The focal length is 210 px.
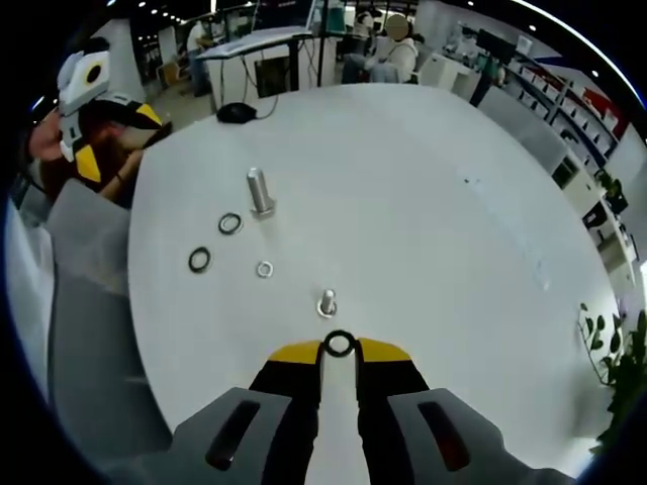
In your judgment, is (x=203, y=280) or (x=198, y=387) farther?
(x=203, y=280)

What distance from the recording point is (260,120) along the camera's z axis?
1.293ft

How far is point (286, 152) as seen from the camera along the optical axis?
33.7 centimetres

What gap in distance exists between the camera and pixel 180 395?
150mm

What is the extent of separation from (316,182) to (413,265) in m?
0.177

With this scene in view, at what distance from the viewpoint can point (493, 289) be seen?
235 millimetres

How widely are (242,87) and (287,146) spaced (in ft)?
6.083

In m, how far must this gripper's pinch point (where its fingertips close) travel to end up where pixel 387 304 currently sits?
0.112

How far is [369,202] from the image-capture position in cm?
28.9

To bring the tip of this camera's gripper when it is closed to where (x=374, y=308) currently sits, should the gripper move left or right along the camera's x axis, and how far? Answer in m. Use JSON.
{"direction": "right", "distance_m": 0.042}

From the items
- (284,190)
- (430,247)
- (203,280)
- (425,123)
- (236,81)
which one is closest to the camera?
(203,280)

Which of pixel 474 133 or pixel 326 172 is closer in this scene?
pixel 326 172

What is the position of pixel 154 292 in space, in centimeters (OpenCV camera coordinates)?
(-23.2, 6.1, 20.5)

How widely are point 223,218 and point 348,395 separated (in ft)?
0.857

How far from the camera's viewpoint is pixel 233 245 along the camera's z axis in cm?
24.6

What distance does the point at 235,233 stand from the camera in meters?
0.253

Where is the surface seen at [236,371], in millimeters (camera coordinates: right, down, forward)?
(-97, 128, 176)

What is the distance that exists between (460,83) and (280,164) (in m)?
3.469

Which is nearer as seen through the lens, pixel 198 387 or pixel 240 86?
pixel 198 387

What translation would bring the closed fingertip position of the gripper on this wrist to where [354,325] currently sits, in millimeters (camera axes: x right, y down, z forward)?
(19, 20, 83)

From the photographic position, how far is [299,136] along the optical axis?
361 mm

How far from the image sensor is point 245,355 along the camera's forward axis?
0.609 ft

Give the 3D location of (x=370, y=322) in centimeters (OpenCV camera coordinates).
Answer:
(4.1, 8.0, 21.1)

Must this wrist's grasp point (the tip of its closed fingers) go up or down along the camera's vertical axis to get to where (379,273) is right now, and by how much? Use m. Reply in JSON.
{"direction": "up", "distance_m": 0.031}

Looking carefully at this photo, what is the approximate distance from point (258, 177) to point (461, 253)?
277 mm

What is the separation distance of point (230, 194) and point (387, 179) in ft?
0.784

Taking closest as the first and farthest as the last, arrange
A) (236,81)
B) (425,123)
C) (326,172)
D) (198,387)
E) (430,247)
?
(198,387)
(430,247)
(326,172)
(425,123)
(236,81)
